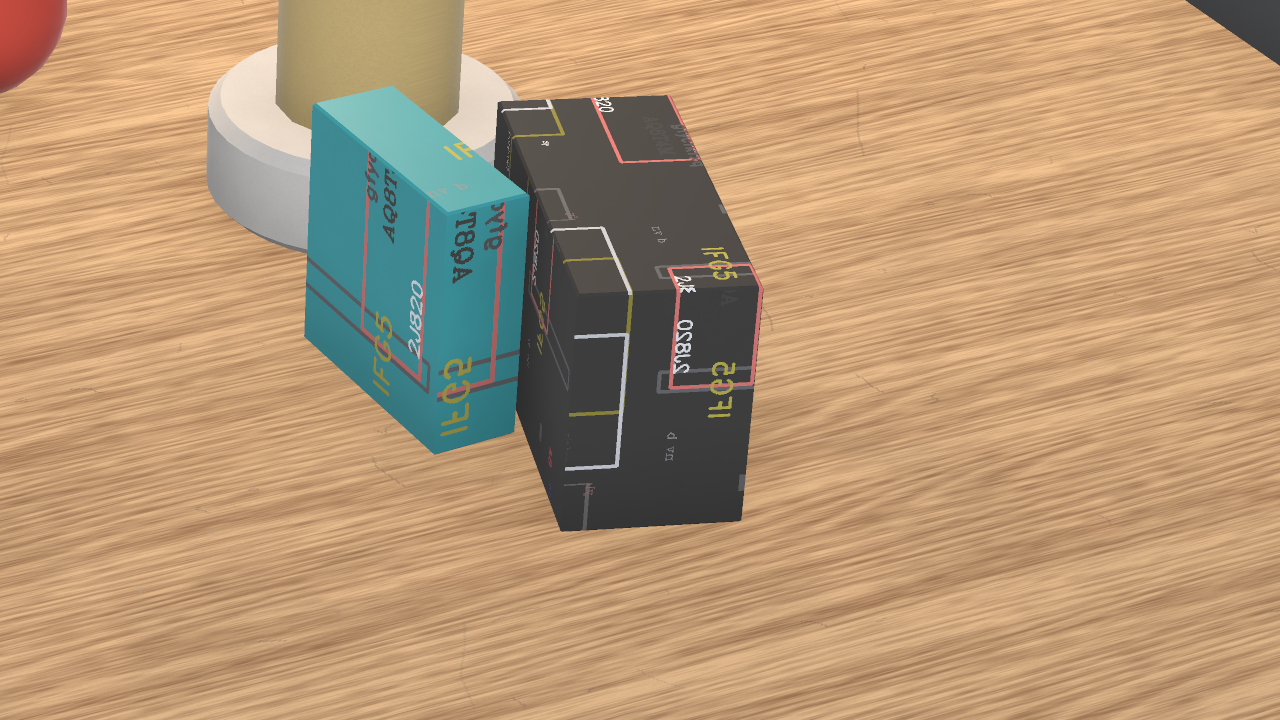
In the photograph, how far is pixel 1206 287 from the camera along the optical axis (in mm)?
1462

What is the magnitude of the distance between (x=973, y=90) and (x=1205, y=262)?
0.456 ft

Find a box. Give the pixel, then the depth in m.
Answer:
[630, 315], 1.268 m

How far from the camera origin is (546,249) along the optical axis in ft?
4.268

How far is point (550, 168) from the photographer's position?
4.353 feet

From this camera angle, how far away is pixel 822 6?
1629 mm

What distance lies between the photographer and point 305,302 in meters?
1.383

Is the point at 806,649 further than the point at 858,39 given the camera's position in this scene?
No

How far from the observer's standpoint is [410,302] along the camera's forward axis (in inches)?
52.12

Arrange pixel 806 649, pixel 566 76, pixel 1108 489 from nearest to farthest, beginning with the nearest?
pixel 806 649 < pixel 1108 489 < pixel 566 76

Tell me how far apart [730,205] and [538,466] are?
19.1 centimetres

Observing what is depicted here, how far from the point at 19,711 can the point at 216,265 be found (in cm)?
26.0

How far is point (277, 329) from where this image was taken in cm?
139.4

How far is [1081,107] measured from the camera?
1572 mm

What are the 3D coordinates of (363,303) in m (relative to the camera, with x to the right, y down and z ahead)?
(-0.085, -0.017, 1.350)

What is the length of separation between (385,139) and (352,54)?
0.317ft

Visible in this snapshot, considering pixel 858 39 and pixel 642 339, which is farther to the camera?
pixel 858 39

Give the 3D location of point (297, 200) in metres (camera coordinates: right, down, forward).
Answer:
(-0.112, -0.052, 1.425)
